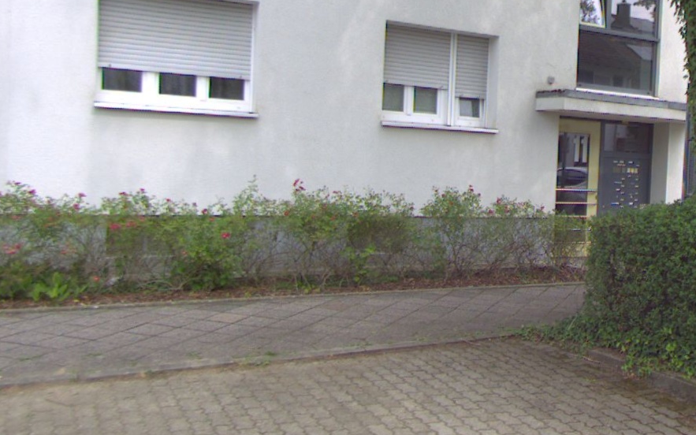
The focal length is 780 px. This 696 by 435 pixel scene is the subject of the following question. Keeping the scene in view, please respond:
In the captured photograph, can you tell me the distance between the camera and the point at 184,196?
958cm

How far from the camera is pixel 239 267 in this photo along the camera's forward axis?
9.77 metres

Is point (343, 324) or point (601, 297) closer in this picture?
point (601, 297)

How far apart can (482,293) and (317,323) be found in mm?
2391

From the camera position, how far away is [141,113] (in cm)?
932

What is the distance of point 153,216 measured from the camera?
28.7 ft

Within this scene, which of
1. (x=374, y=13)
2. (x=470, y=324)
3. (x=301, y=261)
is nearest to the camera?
(x=470, y=324)

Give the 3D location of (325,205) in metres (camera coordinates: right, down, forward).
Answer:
(-0.23, -0.14, 8.90)

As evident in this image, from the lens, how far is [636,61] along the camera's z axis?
39.7 feet

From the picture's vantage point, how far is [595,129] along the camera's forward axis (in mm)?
11921

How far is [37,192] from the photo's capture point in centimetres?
907

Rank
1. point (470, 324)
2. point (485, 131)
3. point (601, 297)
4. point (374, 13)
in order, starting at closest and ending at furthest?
point (601, 297)
point (470, 324)
point (374, 13)
point (485, 131)

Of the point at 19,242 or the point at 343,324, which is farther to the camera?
the point at 19,242

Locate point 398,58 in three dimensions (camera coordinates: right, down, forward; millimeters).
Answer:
(700, -2082, 10576)

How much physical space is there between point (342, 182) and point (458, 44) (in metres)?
2.59

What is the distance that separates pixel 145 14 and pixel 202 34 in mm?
641

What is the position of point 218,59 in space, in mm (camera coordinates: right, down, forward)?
(-1526, -1850, 9834)

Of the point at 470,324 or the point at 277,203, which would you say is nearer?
the point at 470,324

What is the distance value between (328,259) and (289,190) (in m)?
1.19

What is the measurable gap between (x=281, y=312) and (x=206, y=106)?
11.0 feet

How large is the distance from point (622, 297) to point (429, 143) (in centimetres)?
507

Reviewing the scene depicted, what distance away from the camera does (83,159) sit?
9.19m

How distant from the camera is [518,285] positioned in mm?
9062
